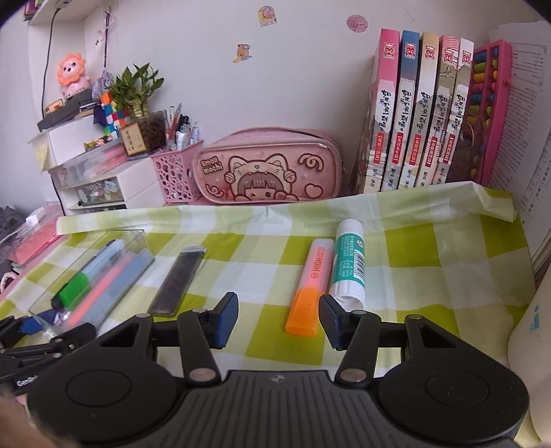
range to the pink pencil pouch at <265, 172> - 355 millimeters
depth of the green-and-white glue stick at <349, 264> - 206 millimeters
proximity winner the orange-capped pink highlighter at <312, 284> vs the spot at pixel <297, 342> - the spot at pixel <297, 342>
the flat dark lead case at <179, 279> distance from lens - 256 millimeters
